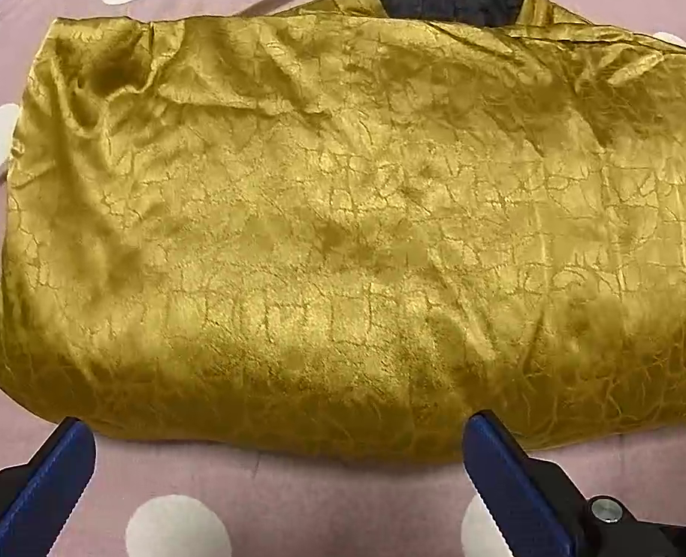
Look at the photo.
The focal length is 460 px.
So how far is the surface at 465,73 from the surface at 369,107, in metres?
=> Around 0.053 metres.
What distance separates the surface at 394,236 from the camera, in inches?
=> 7.4 inches or so.
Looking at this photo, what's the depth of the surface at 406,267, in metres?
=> Roughly 0.185 metres.
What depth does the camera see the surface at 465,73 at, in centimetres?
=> The camera is 20.5 centimetres from the surface at 465,73.
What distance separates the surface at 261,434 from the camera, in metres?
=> 0.188 metres.
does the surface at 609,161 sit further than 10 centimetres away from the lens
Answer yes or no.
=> Yes.
